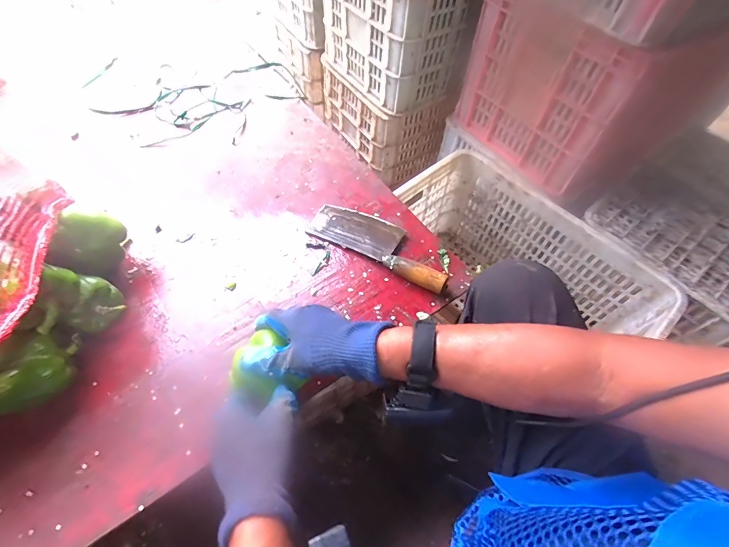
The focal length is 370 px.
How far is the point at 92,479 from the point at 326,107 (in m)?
1.033

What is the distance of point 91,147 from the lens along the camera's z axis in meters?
0.698

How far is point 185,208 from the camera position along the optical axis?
633 mm

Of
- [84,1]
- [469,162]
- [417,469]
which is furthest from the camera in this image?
[84,1]

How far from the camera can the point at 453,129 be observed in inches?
34.25

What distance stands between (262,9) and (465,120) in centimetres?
72.4

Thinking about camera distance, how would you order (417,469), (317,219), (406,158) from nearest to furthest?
(317,219) < (417,469) < (406,158)

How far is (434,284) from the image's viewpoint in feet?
1.766

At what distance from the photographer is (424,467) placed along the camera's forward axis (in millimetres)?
729

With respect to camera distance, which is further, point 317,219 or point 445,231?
point 445,231

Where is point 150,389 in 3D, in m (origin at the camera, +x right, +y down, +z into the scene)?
(-0.274, 0.148, 0.471)

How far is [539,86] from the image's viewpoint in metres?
0.657

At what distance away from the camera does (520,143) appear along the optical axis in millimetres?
758

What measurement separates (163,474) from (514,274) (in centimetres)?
46.8

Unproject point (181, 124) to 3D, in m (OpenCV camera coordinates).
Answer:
(-0.368, -0.299, 0.739)

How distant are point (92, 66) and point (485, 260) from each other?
3.435ft

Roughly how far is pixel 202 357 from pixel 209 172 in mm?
360

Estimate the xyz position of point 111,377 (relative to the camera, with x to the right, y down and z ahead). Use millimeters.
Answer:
(-330, 135, 479)

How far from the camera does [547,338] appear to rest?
32.5 centimetres

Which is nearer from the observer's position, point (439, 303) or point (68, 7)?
point (439, 303)

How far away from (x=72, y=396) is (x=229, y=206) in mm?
351

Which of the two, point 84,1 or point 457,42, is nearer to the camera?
point 457,42

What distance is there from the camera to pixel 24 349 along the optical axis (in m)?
0.412
